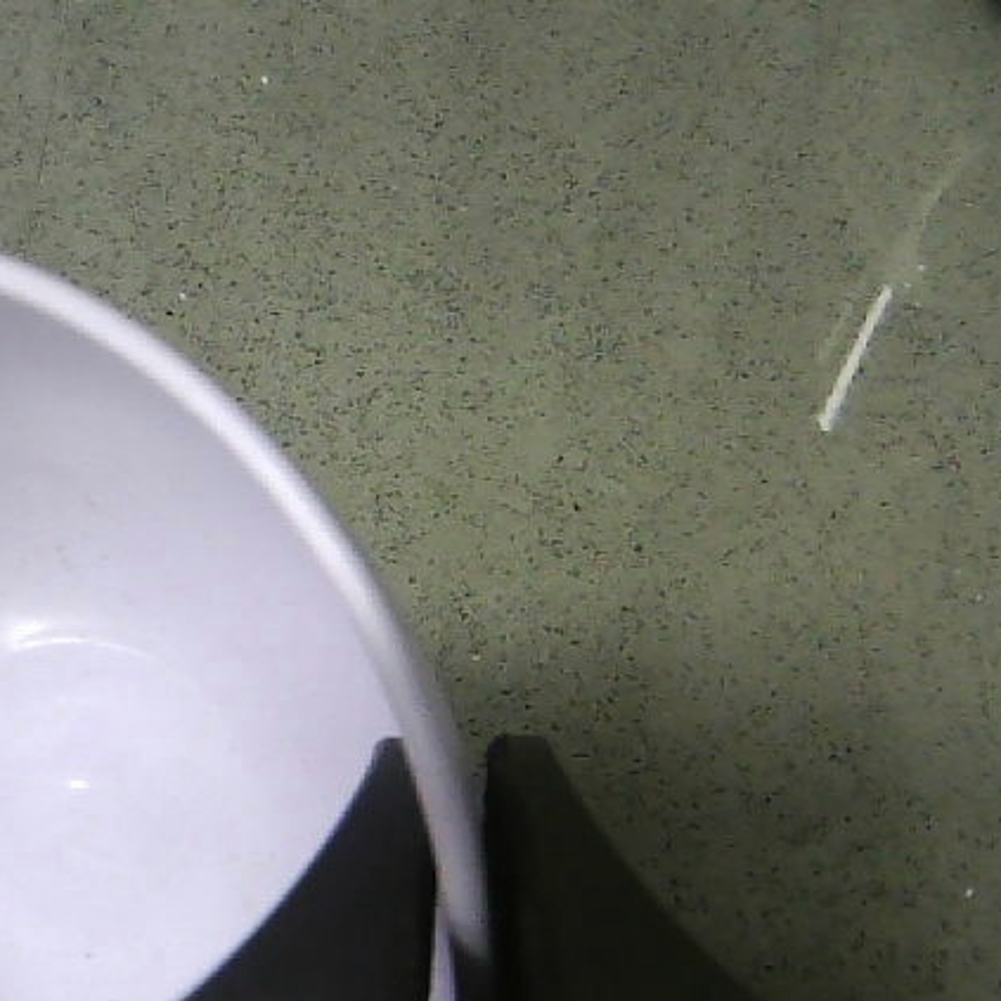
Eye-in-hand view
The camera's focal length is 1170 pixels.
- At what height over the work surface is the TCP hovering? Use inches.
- The fingertips are 10 inches off the work surface.
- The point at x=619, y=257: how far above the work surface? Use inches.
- Relative to the work surface, the height of the point at x=619, y=257 is 0 inches.
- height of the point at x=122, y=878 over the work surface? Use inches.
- Measured up from the work surface, the point at x=122, y=878 is at 9 inches.
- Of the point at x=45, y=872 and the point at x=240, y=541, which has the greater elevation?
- The one that's higher is the point at x=240, y=541.
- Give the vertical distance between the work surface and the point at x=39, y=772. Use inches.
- Measured up from the work surface, the point at x=39, y=772 is at 9 inches.
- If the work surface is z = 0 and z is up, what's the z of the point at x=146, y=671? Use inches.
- Relative to the work surface, the height of the point at x=146, y=671 is 9 inches.
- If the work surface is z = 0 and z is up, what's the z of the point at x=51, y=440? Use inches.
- Measured up from the work surface, the point at x=51, y=440 is at 10 inches.
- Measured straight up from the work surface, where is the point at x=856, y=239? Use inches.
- Relative to the work surface, the height of the point at x=856, y=239 is 0 inches.
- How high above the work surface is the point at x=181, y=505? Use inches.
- Measured up from the work surface, the point at x=181, y=505 is at 10 inches.
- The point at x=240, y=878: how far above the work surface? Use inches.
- Measured up from the work surface, the point at x=240, y=878 is at 9 inches.
